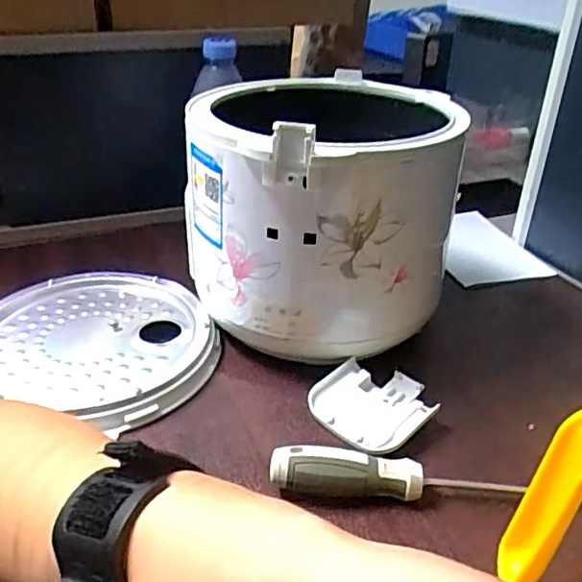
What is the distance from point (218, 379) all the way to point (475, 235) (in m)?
0.374

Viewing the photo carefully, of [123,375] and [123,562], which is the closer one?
[123,562]

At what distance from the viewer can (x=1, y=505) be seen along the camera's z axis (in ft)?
0.797

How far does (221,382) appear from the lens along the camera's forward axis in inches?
18.29

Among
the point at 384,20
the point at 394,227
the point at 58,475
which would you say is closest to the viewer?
the point at 58,475

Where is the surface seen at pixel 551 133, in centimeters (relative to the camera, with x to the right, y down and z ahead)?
(26.5, -15.9, 62.9)

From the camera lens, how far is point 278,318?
0.437 m

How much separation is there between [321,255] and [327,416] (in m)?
0.110

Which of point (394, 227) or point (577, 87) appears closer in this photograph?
point (394, 227)

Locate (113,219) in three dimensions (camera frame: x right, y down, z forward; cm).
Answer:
(-19.7, -8.0, 69.0)

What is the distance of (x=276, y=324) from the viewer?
439mm

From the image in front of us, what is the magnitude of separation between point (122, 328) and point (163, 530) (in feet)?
1.036

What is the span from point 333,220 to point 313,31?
47.9 cm

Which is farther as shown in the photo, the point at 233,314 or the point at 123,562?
the point at 233,314

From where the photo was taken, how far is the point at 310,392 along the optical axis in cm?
43.5

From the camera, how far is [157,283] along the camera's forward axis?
55.1cm

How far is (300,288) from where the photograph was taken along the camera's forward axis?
0.422 meters

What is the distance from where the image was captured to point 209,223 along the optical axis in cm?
44.4

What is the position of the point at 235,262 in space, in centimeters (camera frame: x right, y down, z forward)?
(-3.8, -2.0, 43.2)

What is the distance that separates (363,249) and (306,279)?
44 mm

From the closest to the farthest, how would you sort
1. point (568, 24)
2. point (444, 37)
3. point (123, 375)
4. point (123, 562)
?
point (123, 562) < point (123, 375) < point (568, 24) < point (444, 37)

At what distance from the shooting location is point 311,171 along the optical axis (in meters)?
0.371

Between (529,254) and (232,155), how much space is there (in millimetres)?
408
